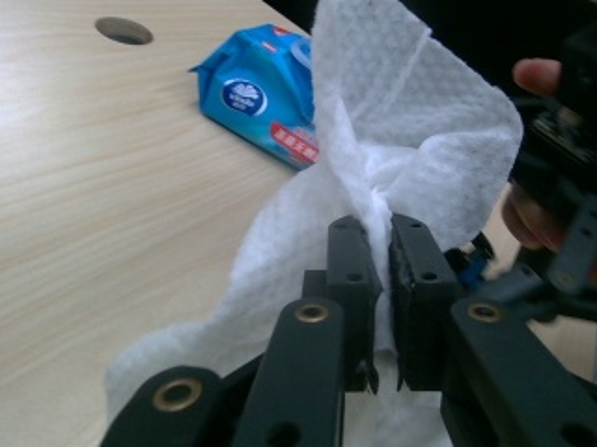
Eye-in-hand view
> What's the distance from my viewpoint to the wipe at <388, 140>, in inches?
5.5 inches
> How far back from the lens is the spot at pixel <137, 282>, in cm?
23.4 centimetres
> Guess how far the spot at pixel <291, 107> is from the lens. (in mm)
330 millimetres
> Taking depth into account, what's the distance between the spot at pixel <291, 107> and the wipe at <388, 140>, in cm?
20.5 centimetres
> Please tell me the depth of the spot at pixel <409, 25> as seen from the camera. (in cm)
12.1 centimetres
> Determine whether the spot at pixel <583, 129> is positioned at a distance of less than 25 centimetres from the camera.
yes
